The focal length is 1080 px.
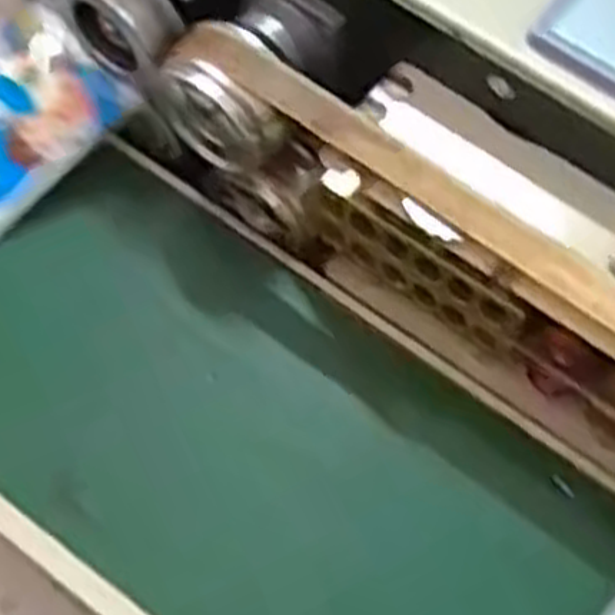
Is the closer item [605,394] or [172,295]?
[605,394]

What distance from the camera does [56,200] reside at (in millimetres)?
445

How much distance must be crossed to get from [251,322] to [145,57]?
0.363 feet

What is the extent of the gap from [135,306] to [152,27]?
4.26 inches

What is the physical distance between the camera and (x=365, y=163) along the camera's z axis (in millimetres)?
364

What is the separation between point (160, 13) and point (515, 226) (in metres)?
0.158

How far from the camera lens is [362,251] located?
41.9 cm

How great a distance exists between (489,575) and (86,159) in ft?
0.761

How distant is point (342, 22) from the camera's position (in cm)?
38.8

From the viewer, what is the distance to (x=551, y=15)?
0.356m

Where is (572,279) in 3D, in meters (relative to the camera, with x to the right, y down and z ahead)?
(0.084, -0.009, 0.342)

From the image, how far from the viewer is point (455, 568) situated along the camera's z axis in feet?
1.362

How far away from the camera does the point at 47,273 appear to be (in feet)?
1.457

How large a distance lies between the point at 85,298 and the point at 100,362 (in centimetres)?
2.7

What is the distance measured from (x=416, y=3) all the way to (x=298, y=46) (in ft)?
0.178

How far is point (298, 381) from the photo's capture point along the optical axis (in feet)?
1.429

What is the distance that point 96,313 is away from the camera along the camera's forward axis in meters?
0.441

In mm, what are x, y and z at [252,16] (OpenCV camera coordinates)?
(-20, -107, 409)

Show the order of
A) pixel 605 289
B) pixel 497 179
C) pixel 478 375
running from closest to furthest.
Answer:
pixel 605 289 < pixel 497 179 < pixel 478 375

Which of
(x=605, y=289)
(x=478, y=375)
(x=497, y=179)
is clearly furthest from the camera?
(x=478, y=375)

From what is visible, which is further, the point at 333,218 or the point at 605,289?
the point at 333,218

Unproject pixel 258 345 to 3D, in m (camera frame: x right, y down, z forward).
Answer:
(-0.020, 0.016, 0.440)
